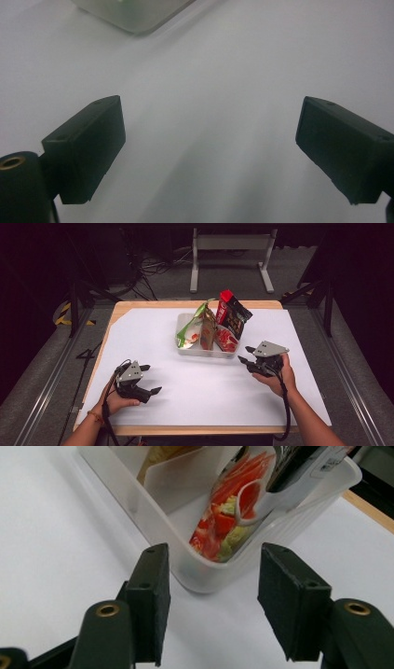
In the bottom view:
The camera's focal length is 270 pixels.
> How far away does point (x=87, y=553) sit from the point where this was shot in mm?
202 mm
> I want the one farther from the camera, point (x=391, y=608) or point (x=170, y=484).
point (x=391, y=608)
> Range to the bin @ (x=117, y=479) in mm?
211 mm
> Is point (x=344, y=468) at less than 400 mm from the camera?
yes
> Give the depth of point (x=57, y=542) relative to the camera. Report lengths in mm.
201 mm
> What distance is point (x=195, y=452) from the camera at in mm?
208 mm
